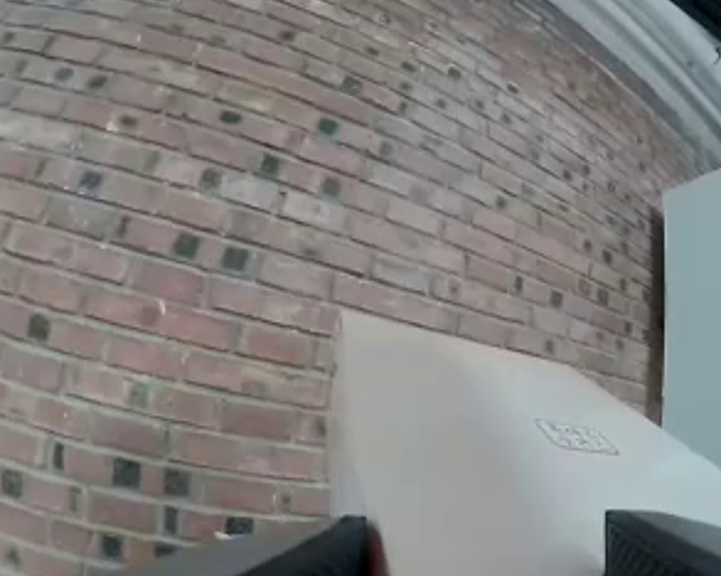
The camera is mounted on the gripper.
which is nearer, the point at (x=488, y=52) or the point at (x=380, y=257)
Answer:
The point at (x=380, y=257)
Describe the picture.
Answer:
A pale, smooth panel with a small rectangular marking sits in front of a reddish surface with scattered dark squares, with dark gripper parts at the bottom edge.
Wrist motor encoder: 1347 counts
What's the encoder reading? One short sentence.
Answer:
The wrist motor encoder reads 1347 counts.
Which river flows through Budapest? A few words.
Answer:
The Danube
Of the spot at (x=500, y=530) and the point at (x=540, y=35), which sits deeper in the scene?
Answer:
The point at (x=540, y=35)
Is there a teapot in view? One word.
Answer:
No
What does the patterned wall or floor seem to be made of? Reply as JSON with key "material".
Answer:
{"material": "brick"}
